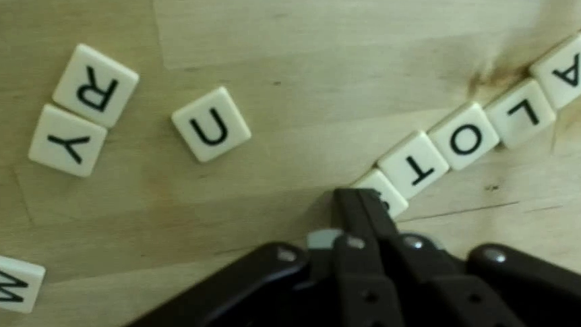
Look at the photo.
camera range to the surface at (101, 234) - 16 centimetres.
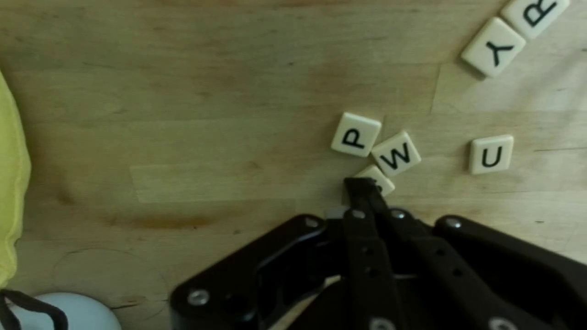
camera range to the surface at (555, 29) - 14 centimetres.
